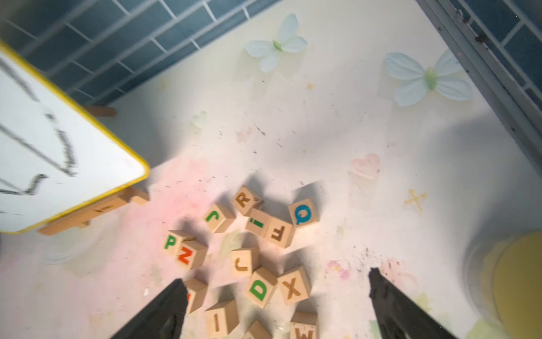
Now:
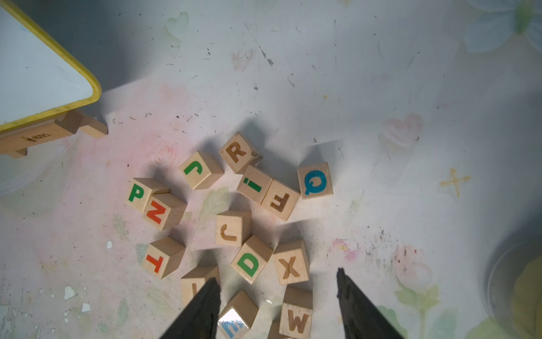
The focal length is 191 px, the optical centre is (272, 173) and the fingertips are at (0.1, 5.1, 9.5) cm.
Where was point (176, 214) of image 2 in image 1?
[200, 255]
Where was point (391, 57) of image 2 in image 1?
[347, 118]
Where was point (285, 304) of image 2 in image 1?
[292, 323]
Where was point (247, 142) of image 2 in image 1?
[250, 191]
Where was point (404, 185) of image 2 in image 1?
[376, 208]
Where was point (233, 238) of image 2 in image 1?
[244, 269]
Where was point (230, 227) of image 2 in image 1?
[242, 259]
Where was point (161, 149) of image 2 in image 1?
[188, 206]
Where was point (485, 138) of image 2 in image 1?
[430, 163]
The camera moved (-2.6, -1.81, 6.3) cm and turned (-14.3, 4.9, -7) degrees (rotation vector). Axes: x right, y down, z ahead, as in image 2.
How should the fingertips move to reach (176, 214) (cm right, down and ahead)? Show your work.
Match in image 1: (200, 255)
Lens distortion: small, but non-square pixels can throw off triangulation
Depth by eye ≈ 22.6 cm
Right of the camera ≈ -11.4 cm
Down from the camera ≈ 4.5 cm
Offset = (right, down, depth) - fingertips = (-11.4, 4.5, 22.6) - (0.1, 5.1, 9.5) = (-11.5, -0.6, 13.1) cm
Would the fingertips close on that exact spot? no
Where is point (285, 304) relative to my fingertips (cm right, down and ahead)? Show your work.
Match in image 1: (292, 323)
Lens distortion: small
Without the rotation = (292, 323) rotated by (14.3, -4.9, 7) degrees = (261, 258)
Shift in y = 258 - 304 = -46 px
Pixels from centre = 258 - 173 = 85 px
Depth = (focal length * move down - pixels from centre * move ahead) / shift = (191 * (-1.81) - 85 * 6.3) / (-46) = (-345.71 - 535.5) / (-46) = -881.21 / (-46) = 19.2 cm
Right of the camera ≈ 1.3 cm
Down from the camera ≈ 12.3 cm
Offset = (right, down, depth) - fingertips = (1.3, 12.3, 19.2) - (0.1, 5.1, 9.5) = (1.2, 7.2, 9.7) cm
Would the fingertips close on that exact spot? no
